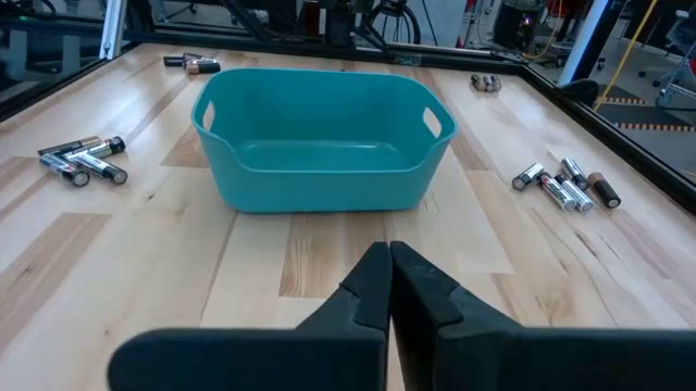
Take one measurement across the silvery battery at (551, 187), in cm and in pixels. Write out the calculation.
Physical span ≈ 4.7 cm
Opposite edges: (539, 175), (573, 208)
Span in the image = √((573 - 539)² + (208 - 175)²) = 47 px
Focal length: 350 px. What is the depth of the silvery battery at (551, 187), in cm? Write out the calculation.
Depth = focal length · physical span / span in the image = 350 · 4.7 / 47 = 35.0 cm
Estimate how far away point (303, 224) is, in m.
0.29
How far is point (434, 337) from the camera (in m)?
0.06
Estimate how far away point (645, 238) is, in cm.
31.8
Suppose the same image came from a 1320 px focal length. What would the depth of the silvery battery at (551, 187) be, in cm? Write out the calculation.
Depth = focal length · physical span / span in the image = 1320 · 4.7 / 47 = 132.0 cm
